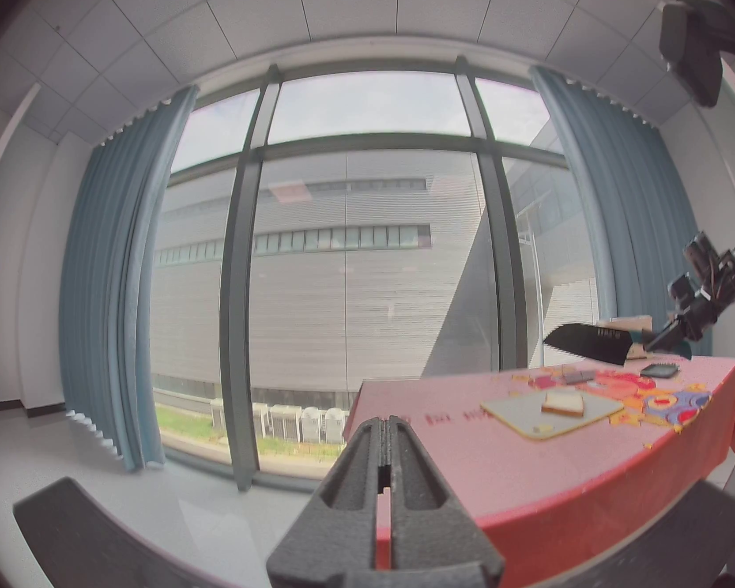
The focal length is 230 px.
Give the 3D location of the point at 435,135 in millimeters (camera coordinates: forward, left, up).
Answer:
(1226, -404, 973)

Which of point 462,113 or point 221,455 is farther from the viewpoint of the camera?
point 462,113

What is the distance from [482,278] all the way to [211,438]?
191.4 cm

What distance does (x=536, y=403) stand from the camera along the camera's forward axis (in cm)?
37.7

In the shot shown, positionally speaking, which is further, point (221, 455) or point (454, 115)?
point (454, 115)

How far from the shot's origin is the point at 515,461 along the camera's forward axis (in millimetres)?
216

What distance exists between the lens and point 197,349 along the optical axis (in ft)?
3.944

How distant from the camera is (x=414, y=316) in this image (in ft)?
3.855

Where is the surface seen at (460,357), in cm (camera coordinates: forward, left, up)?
(114.3, -49.3, -33.3)

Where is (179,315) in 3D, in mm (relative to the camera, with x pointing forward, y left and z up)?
(1235, 1198, -121)

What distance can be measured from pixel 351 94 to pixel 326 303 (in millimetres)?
1447

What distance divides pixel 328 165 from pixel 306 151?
0.576 ft

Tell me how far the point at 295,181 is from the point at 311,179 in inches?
3.83

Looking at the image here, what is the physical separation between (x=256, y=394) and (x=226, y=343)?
373mm

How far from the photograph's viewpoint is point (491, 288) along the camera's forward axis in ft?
3.809

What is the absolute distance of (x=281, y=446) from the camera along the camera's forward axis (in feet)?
3.769

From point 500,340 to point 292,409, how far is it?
1195mm

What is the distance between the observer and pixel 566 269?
1130mm

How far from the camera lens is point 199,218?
1277mm

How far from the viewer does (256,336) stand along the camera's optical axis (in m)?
1.211
